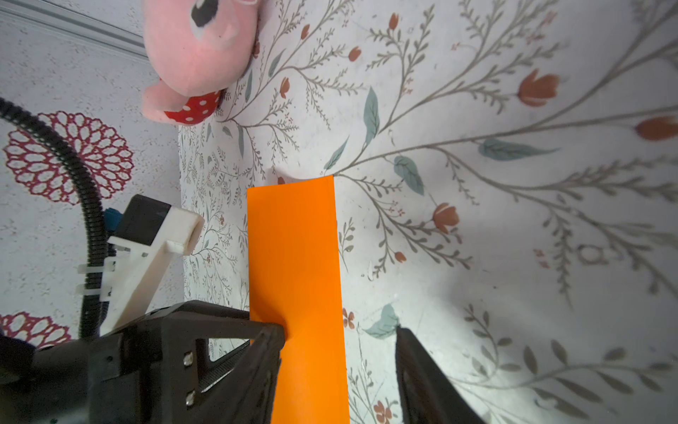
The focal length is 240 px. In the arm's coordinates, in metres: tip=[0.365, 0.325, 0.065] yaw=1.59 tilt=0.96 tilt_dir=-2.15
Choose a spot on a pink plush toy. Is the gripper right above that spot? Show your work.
Pink plush toy: pixel (198, 34)
Going straight down, the gripper lands at: (400, 310)
Gap right in the image ≈ -0.134 m
Gap up in the image ≈ 0.177 m
Image right, in the arm's axes = (cos(yaw), sin(yaw)) = (cos(1.59), sin(1.59)) = (-0.019, 1.000)
Image up, in the arm's axes = (-sin(yaw), cos(yaw)) = (-1.000, -0.019)
Move = gap right × image right + gap up × image up = -0.134 × (-0.019, 1.000) + 0.177 × (-1.000, -0.019) = (-0.174, -0.137) m
Goal = tip + move = (0.365, 0.325) + (-0.174, -0.137) = (0.191, 0.188) m
Distance to move = √((-0.174)² + (-0.137)²) = 0.221 m
Lined up (within 0.02 m)? 0.221 ≥ 0.02, so no
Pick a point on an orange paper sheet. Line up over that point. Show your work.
Orange paper sheet: pixel (295, 283)
Going straight down, the gripper lands at: (400, 310)
Gap right in the image ≈ -0.084 m
Gap up in the image ≈ -0.002 m
Image right, in the arm's axes = (cos(yaw), sin(yaw)) = (cos(1.59), sin(1.59)) = (-0.019, 1.000)
Image up, in the arm's axes = (-sin(yaw), cos(yaw)) = (-1.000, -0.019)
Move = gap right × image right + gap up × image up = -0.084 × (-0.019, 1.000) + (-0.002) × (-1.000, -0.019) = (0.004, -0.084) m
Goal = tip + move = (0.365, 0.325) + (0.004, -0.084) = (0.369, 0.241) m
Distance to move = √(0.004² + (-0.084)²) = 0.084 m
Lined up before the move (within 0.02 m)? 0.084 ≥ 0.02, so no
